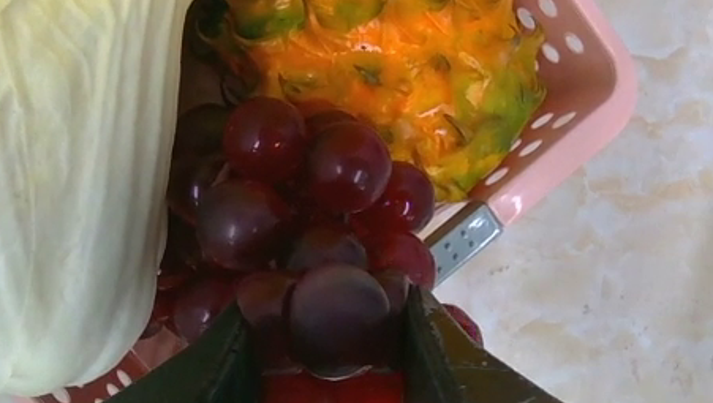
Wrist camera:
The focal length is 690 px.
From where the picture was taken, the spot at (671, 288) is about thirty-one centimetres away.
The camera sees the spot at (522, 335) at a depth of thirty centimetres.
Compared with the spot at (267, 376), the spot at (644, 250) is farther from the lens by seventeen centimetres.
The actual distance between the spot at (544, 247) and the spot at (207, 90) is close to seventeen centimetres.
